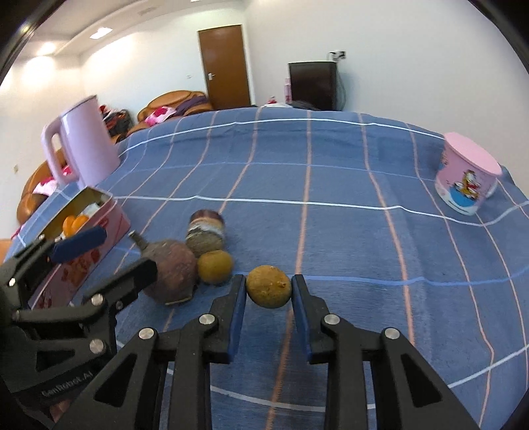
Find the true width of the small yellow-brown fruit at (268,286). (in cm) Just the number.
2.5

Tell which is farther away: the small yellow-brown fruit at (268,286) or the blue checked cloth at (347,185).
blue checked cloth

